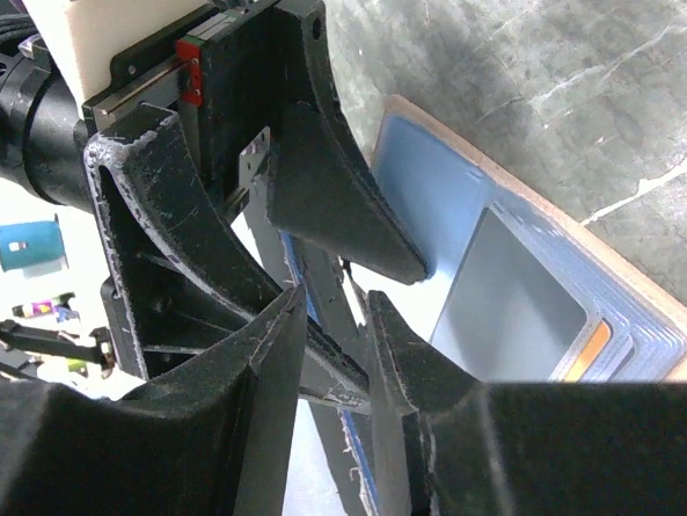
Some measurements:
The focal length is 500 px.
Relative to the gripper, how far over to the left or right is the holder located at (431, 180)?
A: 38 millimetres left
B: 38 millimetres right
-> B
What is the depth gap between the gripper fingertips and the holder located at (431, 180), along the approach direction only?
A: 99 millimetres
B: 69 millimetres
-> B
